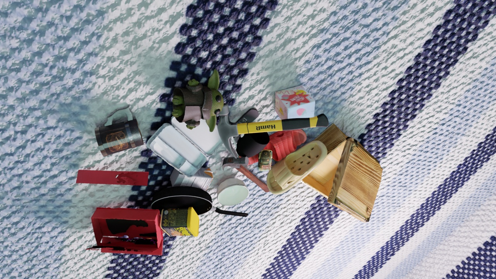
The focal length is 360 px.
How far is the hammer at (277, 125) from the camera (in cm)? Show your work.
Edge pixels: (218, 114), (328, 125)
Actual size across the line of sight ~ 32.2 cm
Apparent size = sqrt((328 - 218)**2 + (125 - 114)**2) = 111 px
Distance = focal length * actual size / apparent size = 360 * 32.2 / 111 = 104.4 cm
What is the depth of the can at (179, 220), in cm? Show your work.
Edge pixels: (160, 221), (199, 221)
Actual size across the line of sight ~ 13.2 cm
Apparent size = 199 - 160 = 39 px
Distance = focal length * actual size / apparent size = 360 * 13.2 / 39 = 121.8 cm
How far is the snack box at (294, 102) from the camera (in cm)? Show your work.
Edge pixels: (275, 102), (315, 102)
Actual size across the line of sight ~ 12.3 cm
Apparent size = 315 - 275 = 40 px
Distance = focal length * actual size / apparent size = 360 * 12.3 / 40 = 110.7 cm
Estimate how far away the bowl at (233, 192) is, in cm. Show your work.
Edge pixels: (217, 192), (248, 192)
Actual size across the line of sight ~ 11.3 cm
Apparent size = 248 - 217 = 31 px
Distance = focal length * actual size / apparent size = 360 * 11.3 / 31 = 131.2 cm
